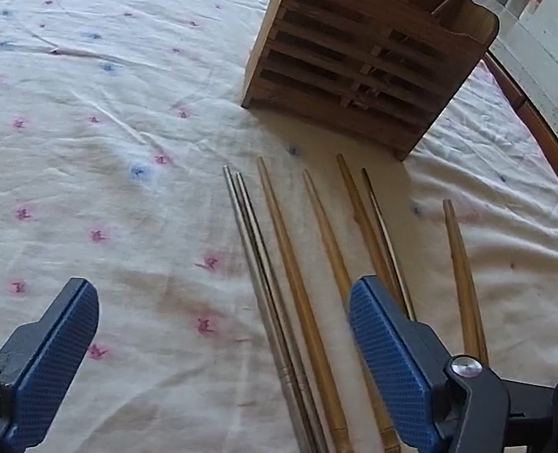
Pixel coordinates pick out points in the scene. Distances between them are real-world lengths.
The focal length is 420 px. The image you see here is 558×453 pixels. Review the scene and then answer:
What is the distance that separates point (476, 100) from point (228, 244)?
16.70 inches

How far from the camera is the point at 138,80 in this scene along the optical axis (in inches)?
10.37

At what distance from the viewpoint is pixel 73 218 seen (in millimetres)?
189

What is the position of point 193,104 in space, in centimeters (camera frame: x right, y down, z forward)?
(-5.6, -8.1, 27.1)

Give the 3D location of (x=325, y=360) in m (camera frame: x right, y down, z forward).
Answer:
(0.023, 0.065, 0.199)

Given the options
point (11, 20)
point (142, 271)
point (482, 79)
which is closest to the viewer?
point (142, 271)

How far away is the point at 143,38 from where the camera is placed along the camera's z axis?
0.294 m

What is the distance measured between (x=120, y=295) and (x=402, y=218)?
19.3 centimetres

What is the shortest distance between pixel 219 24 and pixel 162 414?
1.062ft

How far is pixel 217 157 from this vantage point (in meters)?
0.250

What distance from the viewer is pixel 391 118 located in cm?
30.4

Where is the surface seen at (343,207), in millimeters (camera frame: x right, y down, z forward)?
(41, -12, 271)

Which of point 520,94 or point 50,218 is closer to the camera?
point 50,218

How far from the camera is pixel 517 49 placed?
612mm

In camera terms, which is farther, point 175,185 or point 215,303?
point 175,185

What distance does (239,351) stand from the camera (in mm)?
187

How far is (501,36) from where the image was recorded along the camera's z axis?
0.616 meters

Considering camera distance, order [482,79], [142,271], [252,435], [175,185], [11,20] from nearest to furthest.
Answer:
[252,435] < [142,271] < [175,185] < [11,20] < [482,79]

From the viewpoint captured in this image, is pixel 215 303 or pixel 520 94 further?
pixel 520 94

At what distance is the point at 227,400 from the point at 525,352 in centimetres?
22.0

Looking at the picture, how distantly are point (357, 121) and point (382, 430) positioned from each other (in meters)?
0.210

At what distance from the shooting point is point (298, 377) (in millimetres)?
190

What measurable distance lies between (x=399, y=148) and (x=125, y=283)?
0.771ft
